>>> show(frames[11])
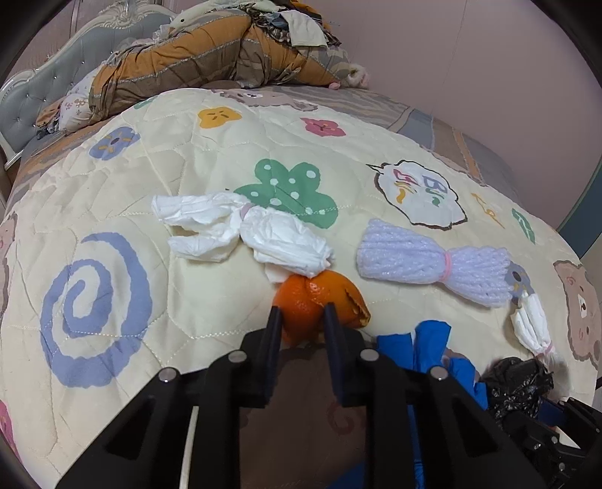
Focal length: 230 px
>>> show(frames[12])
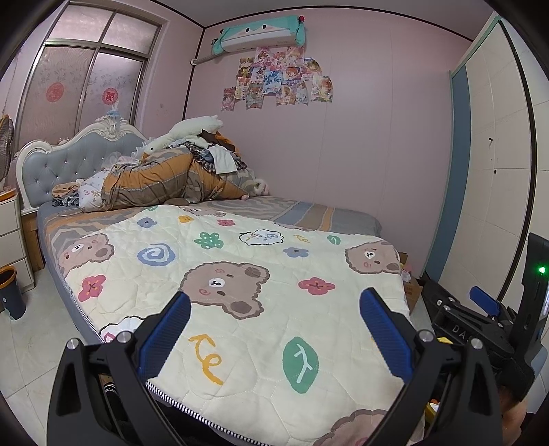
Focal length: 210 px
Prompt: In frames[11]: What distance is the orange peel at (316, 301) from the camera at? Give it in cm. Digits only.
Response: 12.5

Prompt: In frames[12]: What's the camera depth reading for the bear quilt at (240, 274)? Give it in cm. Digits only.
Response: 49.9

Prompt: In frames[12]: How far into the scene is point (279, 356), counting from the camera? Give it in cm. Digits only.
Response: 26.7

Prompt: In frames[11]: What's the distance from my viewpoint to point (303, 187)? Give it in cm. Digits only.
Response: 21.2

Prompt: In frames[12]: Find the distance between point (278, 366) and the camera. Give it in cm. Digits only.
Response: 24.9

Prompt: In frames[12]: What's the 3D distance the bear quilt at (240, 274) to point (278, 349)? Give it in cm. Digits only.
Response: 24.7

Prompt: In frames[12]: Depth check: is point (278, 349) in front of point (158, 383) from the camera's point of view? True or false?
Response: False.

